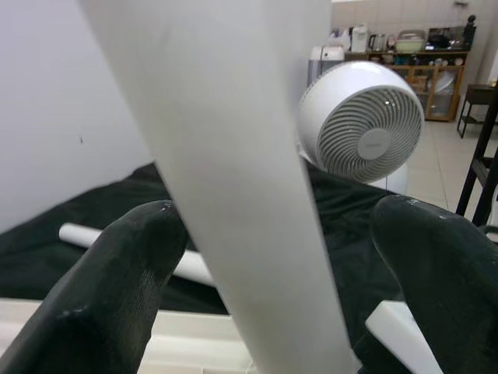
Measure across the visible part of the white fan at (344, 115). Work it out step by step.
Physical span ≈ 27.2 cm
Opposite edges: (300, 104), (419, 136)
Apparent span = √((419 - 300)² + (136 - 104)²) = 123 px
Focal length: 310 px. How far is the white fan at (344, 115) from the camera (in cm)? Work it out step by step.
Distance = focal length · physical span / apparent span = 310 · 27.2 / 123 = 68.6 cm
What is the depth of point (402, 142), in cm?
67.0
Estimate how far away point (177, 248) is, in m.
0.08
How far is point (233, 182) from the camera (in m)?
0.07
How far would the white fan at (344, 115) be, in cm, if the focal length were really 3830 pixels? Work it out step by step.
Distance = focal length · physical span / apparent span = 3830 · 27.2 / 123 = 847.0 cm
